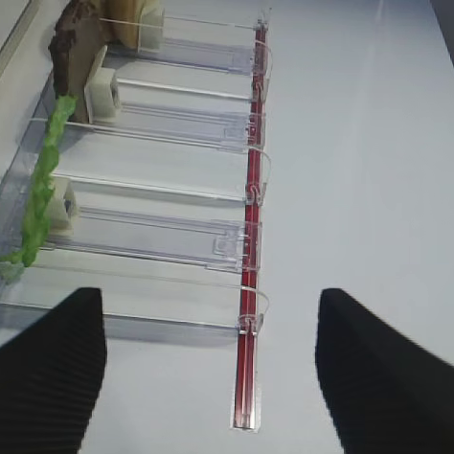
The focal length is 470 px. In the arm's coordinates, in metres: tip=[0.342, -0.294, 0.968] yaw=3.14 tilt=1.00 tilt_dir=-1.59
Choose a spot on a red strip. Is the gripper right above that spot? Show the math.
Red strip: pixel (250, 287)
Where the gripper would land: (199, 437)
Offset right in the picture: about 0.032 m
Offset up in the picture: about 0.092 m
Picture right, in the arm's axes = (cos(yaw), sin(yaw)) = (cos(3.14), sin(3.14)) = (-1.000, 0.002)
Picture up, in the arm's axes = (-sin(yaw), cos(yaw)) = (-0.002, -1.000)
Move = offset right * picture right + offset up * picture up = 0.032 * (-1.000, 0.002) + 0.092 * (-0.002, -1.000) = (-0.032, -0.092) m
Goal = tip + move = (0.342, -0.294) + (-0.032, -0.092) = (0.310, -0.386) m
Distance to move = sqrt((-0.032)^2 + (-0.092)^2) = 0.097 m
Lined up (within 0.02 m)? 0.097 >= 0.02, so no
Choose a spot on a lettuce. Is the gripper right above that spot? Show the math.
Lettuce: pixel (44, 191)
Where the gripper would land: (199, 437)
Offset right in the picture: about -0.078 m
Offset up in the picture: about 0.090 m
Picture right, in the arm's axes = (cos(yaw), sin(yaw)) = (cos(3.14), sin(3.14)) = (-1.000, 0.002)
Picture up, in the arm's axes = (-sin(yaw), cos(yaw)) = (-0.002, -1.000)
Move = offset right * picture right + offset up * picture up = -0.078 * (-1.000, 0.002) + 0.090 * (-0.002, -1.000) = (0.078, -0.090) m
Goal = tip + move = (0.342, -0.294) + (0.078, -0.090) = (0.420, -0.384) m
Distance to move = sqrt(0.078^2 + (-0.090)^2) = 0.119 m
Lined up (within 0.02 m)? 0.119 >= 0.02, so no
